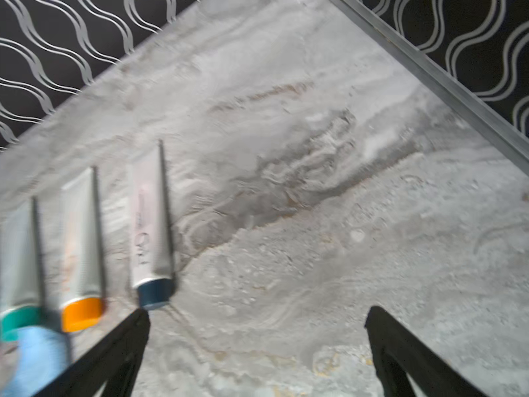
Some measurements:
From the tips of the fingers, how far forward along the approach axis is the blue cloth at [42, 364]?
6.8cm.
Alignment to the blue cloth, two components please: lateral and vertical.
Left: 23.0cm, then down: 16.2cm.
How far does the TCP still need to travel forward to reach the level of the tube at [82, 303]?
8.4cm.
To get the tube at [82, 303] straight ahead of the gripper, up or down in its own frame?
Down.
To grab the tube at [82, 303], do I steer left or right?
Left.
